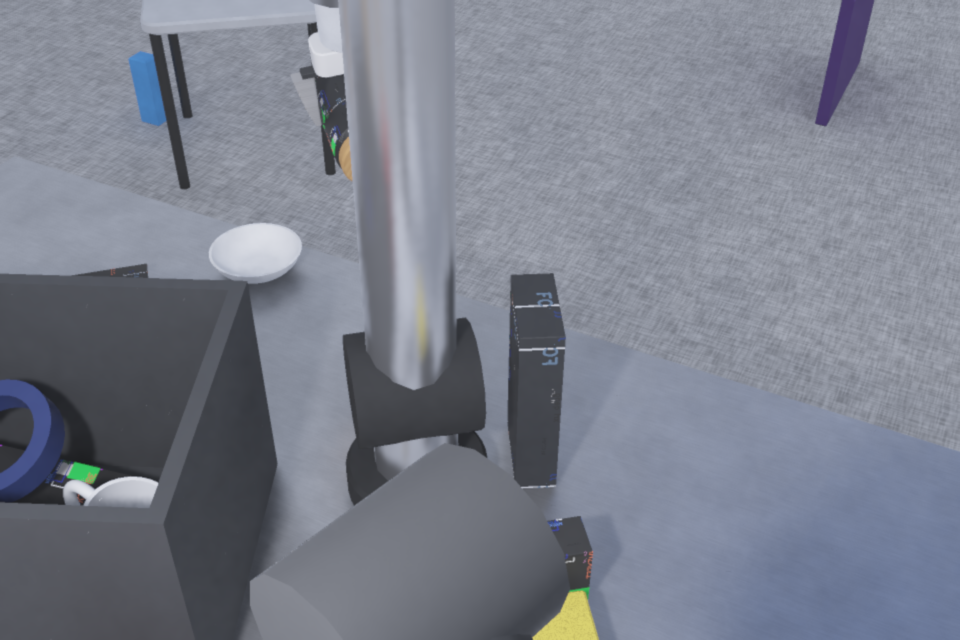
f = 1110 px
Find the distance between the bowl at pixel (255, 252) and the camera. [inches] Digits only. -> 51.9
For the log: distance between the bowl at pixel (255, 252) and the spot at pixel (502, 362) (inches)? Digits only. -> 13.7
I want to know how far the spot at pixel (133, 438) is from the camera. [inches] Digits only. -> 40.5
I want to know how far the box at pixel (535, 379) is from the camera. [inches] Digits only. -> 37.3
Camera-wise, the spot at pixel (502, 362) or the spot at pixel (931, 377), which is closer? -> spot at pixel (502, 362)
Give me the range from the camera to the spot at pixel (274, 235). [inches] Digits only. -> 52.0
